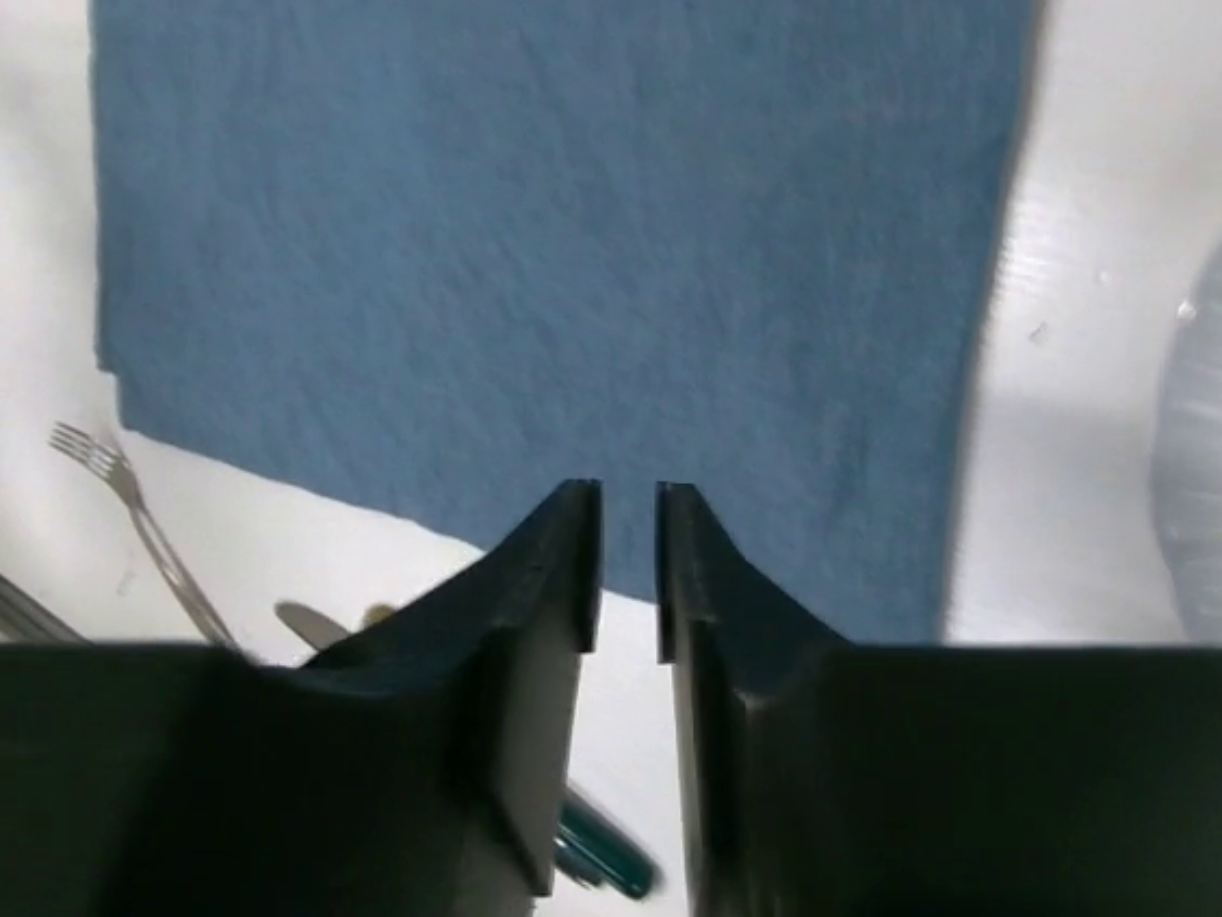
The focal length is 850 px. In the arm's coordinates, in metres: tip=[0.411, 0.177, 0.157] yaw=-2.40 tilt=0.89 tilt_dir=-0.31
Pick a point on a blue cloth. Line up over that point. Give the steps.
Blue cloth: at (508, 185)
Spot straight below the gripper: (875, 403)
Gap right in the picture: about -0.144 m
Gap up in the picture: about 0.074 m
Picture right, in the arm's axes = (cos(yaw), sin(yaw)) = (cos(-2.40), sin(-2.40)) = (-0.737, -0.675)
Picture up, in the arm's axes = (-sin(yaw), cos(yaw)) = (0.675, -0.737)
Move = gap right * picture right + gap up * picture up = -0.144 * (-0.737, -0.675) + 0.074 * (0.675, -0.737) = (0.156, 0.043) m
Goal = tip + move = (0.411, 0.177) + (0.156, 0.043) = (0.567, 0.220) m
Length of the move = sqrt(0.156^2 + 0.043^2) = 0.162 m
Lined up to begin with (within 0.02 m)? 0.162 >= 0.02, so no
